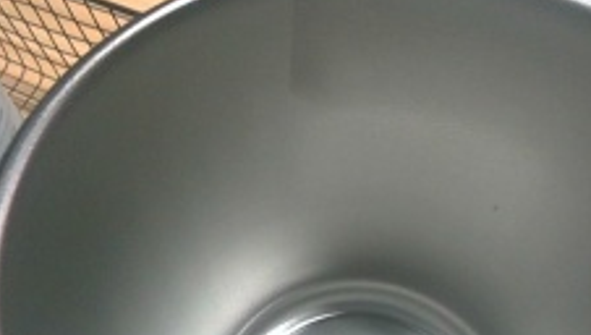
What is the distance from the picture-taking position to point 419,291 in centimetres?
13.8

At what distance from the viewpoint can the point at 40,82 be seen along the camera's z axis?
1.013 feet

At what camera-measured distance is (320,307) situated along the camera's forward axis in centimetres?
14.2

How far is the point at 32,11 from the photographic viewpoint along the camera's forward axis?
0.346 meters

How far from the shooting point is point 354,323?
14.1cm
